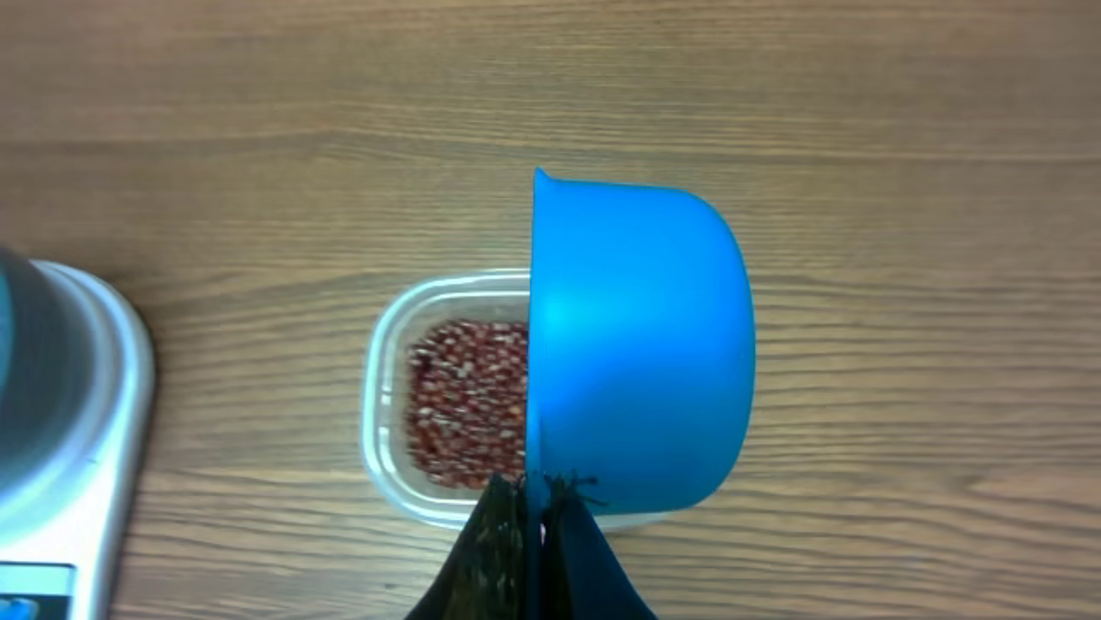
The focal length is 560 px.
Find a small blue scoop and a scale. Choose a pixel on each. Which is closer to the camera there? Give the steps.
Small blue scoop: pixel (640, 345), depth ≈ 10.5 cm
Scale: pixel (66, 500), depth ≈ 29.0 cm
Compare the depths: 10.5 < 29.0
Closer: small blue scoop
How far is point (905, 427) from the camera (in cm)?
32.0
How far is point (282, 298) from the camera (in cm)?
34.4
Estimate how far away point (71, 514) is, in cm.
28.9
